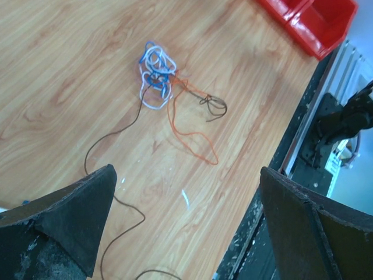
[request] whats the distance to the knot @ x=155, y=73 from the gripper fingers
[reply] Estimated at 30.1 cm.
